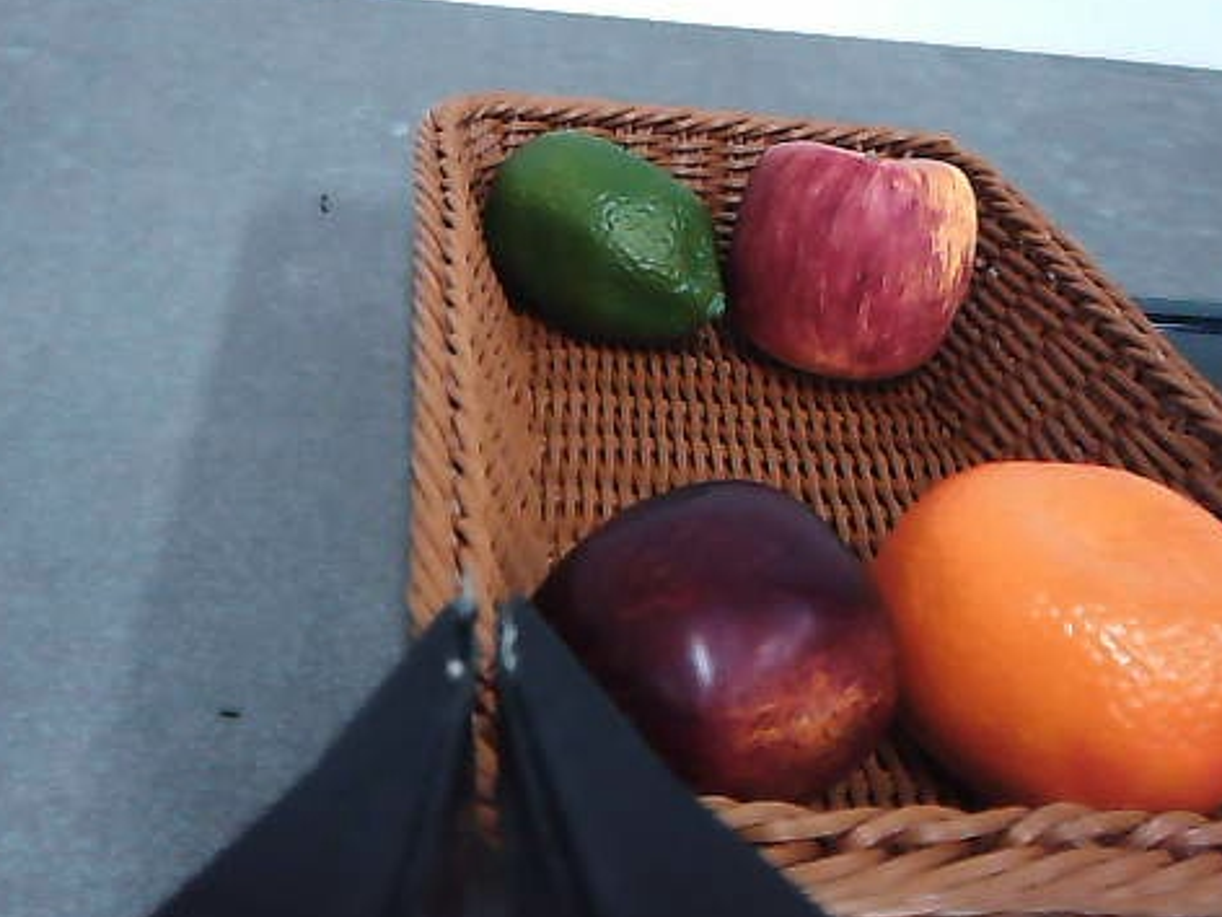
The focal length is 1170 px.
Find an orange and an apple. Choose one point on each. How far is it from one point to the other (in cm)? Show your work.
Orange: at (1093, 638), depth ≈ 20.8 cm
Apple: at (853, 252), depth ≈ 33.2 cm
Gap in the image plane ≈ 7.9 cm
Depth gap = 33.2 - 20.8 = 12.4 cm
Distance = √(gap in the image plane² + depth gap²) = √(7.9² + 12.4²) = 14.7 cm
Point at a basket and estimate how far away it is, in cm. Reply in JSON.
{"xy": [547, 431], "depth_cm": 33.4}
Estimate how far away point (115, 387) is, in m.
0.348
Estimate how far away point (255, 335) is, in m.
0.380
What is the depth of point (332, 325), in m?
0.391
